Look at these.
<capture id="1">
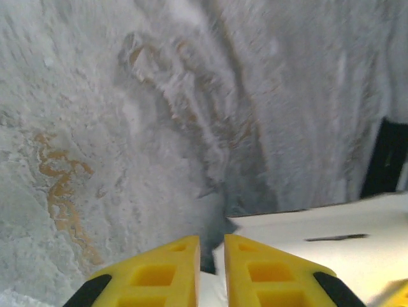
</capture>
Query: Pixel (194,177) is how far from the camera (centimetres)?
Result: 15.6
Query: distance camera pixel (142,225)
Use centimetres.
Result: 13.9
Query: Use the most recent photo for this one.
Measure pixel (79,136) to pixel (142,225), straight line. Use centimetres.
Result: 5.9
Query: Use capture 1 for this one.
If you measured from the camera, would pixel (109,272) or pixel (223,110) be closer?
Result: pixel (109,272)
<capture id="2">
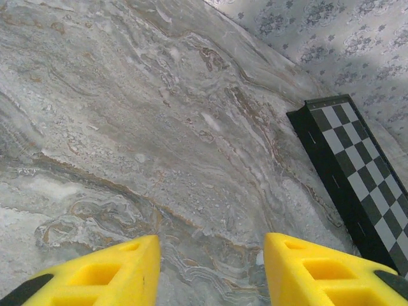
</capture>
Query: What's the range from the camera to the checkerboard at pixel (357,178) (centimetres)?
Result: 39.8
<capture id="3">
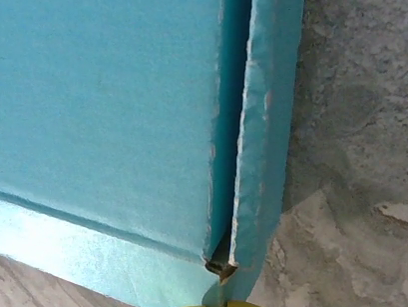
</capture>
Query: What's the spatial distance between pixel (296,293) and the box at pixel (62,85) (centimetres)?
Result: 8.0
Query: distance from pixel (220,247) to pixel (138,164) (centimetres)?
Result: 2.6
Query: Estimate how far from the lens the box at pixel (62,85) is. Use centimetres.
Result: 9.4
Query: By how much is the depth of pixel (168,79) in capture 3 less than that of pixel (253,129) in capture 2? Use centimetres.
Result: 28.9
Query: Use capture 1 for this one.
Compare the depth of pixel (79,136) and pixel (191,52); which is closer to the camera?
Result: pixel (79,136)
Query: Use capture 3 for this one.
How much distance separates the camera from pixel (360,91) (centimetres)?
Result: 9.1
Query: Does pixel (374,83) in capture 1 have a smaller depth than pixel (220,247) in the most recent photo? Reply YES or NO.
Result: NO
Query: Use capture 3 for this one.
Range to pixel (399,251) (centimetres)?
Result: 9.0
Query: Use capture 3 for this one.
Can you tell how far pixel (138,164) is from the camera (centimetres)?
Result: 8.7
